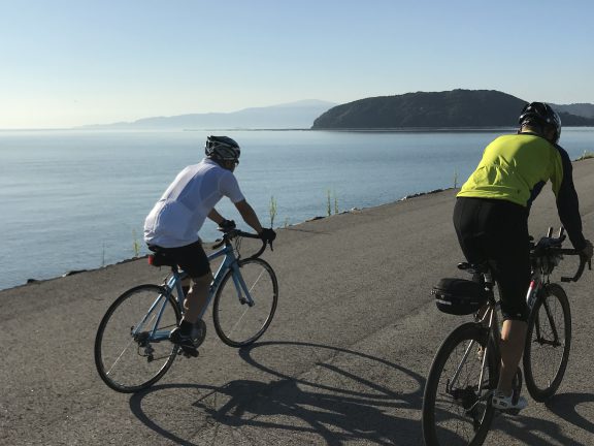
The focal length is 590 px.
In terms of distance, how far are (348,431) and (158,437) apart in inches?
47.3

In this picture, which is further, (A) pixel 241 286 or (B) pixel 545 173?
(A) pixel 241 286

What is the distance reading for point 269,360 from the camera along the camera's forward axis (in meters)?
5.01

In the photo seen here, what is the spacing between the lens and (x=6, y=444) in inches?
146

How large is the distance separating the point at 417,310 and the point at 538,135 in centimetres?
322

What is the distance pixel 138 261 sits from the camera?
8985 mm

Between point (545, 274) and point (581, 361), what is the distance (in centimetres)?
144

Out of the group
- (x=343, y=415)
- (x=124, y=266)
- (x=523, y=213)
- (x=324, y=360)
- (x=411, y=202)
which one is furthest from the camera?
(x=411, y=202)

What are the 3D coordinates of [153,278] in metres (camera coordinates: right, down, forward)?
(-1.94, 0.75, 8.04)

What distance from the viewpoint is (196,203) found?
4.39 metres

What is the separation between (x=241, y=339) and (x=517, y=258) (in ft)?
9.88

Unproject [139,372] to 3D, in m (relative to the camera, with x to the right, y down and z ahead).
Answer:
(-1.21, 1.15, 4.60)

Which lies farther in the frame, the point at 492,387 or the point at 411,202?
the point at 411,202

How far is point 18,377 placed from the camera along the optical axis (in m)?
4.71

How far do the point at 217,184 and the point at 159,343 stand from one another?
4.40 ft

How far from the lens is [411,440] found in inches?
142

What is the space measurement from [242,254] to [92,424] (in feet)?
18.3

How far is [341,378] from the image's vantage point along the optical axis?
4.56m

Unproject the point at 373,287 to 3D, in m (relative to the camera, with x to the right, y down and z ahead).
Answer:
(0.95, 0.79, 7.16)

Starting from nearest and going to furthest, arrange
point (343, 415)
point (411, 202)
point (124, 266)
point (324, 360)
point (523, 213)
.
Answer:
point (523, 213)
point (343, 415)
point (324, 360)
point (124, 266)
point (411, 202)

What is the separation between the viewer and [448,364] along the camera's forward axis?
3.11m

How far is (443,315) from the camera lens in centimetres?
605

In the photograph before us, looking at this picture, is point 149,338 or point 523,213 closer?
point 523,213
